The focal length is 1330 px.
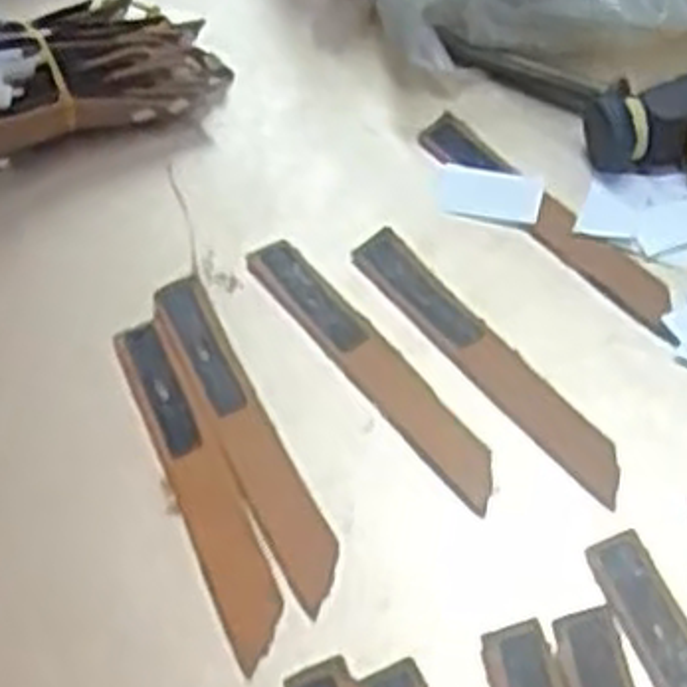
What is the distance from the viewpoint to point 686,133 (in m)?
0.45

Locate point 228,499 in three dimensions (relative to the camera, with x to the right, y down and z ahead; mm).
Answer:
(-32, 44, 392)

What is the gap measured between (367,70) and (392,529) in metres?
0.21

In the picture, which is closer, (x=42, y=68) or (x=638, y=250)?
(x=638, y=250)

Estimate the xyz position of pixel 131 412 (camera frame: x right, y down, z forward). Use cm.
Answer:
(-6.3, 2.0, 41.9)

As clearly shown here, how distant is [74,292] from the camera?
45.1 centimetres

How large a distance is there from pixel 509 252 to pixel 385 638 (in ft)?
0.48

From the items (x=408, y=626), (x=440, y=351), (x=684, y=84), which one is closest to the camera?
(x=408, y=626)

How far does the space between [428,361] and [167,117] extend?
0.498 feet

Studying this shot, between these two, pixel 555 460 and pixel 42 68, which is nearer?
pixel 555 460

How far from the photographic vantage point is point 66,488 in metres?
0.40

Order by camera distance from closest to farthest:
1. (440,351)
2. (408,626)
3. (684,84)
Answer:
1. (408,626)
2. (440,351)
3. (684,84)

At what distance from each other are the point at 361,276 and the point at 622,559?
5.28 inches

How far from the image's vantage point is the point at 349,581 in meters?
0.37

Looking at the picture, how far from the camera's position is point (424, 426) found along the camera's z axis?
39.9cm

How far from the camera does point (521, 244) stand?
44.6cm

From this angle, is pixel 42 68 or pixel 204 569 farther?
pixel 42 68

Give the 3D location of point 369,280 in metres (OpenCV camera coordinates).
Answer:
(0.009, -0.021, 0.440)

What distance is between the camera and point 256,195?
47.4 cm

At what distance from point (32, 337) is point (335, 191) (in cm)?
11.2

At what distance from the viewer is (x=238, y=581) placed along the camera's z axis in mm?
375

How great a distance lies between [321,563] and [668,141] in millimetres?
194

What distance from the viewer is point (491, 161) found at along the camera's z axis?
0.47 m
